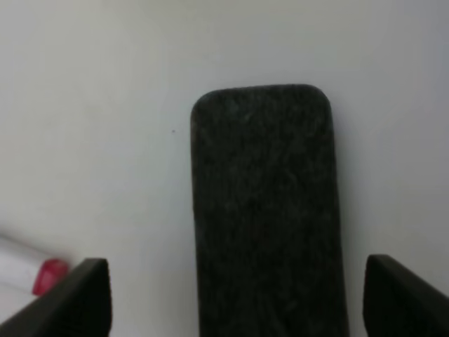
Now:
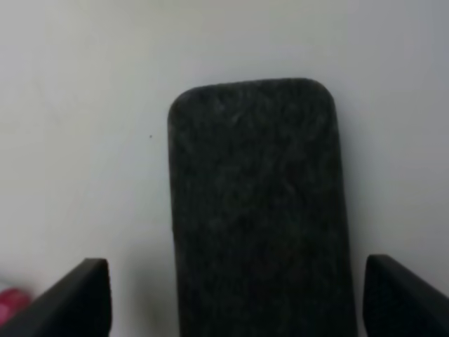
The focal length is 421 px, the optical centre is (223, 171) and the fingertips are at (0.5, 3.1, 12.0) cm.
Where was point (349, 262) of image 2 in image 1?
[339, 238]
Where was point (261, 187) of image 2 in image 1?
[267, 176]
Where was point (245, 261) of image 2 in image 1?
[251, 236]
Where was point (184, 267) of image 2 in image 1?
[203, 241]
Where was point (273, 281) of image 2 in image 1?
[274, 253]
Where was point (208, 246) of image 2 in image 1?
[222, 224]
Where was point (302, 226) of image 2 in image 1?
[302, 208]
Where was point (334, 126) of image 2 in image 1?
[330, 125]
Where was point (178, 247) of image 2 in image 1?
[198, 224]
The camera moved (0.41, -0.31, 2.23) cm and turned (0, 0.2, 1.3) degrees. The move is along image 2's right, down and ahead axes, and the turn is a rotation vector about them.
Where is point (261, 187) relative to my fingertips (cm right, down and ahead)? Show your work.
Match in image 1: (267, 176)
Lens distortion: small
Corrected for the turn = (267, 176) rotated by (0, -0.2, -1.3) degrees = (266, 175)
Parallax in y = 175 - 187 = -12 px
Pixels from centre = 175 - 171 = 4 px
Depth = (focal length * move down - pixels from centre * move ahead) / parallax = (421 * (-0.31) - 4 * 2.23) / (-12) = (-130.51 - 8.92) / (-12) = -139.43 / (-12) = 11.6 cm
Right of the camera = (x - centre x) * depth / focal length = (261 - 223) * 11.6 / 421 = 1.0 cm
Down from the camera = (y - centre y) * depth / focal length = (187 - 171) * 11.6 / 421 = 0.4 cm
Offset = (right, down, depth) - fingertips = (1.0, 0.4, 11.6) - (0.5, 3.1, 12.0) = (0.5, -2.7, -0.4) cm
Between the fingers? no
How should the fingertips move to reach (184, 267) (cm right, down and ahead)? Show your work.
Match in image 1: (203, 241)
Lens distortion: small
Corrected for the turn = (203, 241) rotated by (0, -0.2, -1.3) degrees = (203, 241)
Parallax in y = 241 - 267 = -26 px
Pixels from centre = 241 - 171 = 70 px
Depth = (focal length * move down - pixels from centre * move ahead) / parallax = (421 * (-0.31) - 70 * 2.23) / (-26) = (-130.51 - 156.1) / (-26) = -286.61 / (-26) = 11.0 cm
Right of the camera = (x - centre x) * depth / focal length = (184 - 223) * 11.0 / 421 = -1.0 cm
Down from the camera = (y - centre y) * depth / focal length = (267 - 171) * 11.0 / 421 = 2.5 cm
Offset = (right, down, depth) - fingertips = (-1.0, 2.5, 11.0) - (0.5, 3.1, 12.0) = (-1.5, -0.6, -1.0) cm
Between the fingers? yes
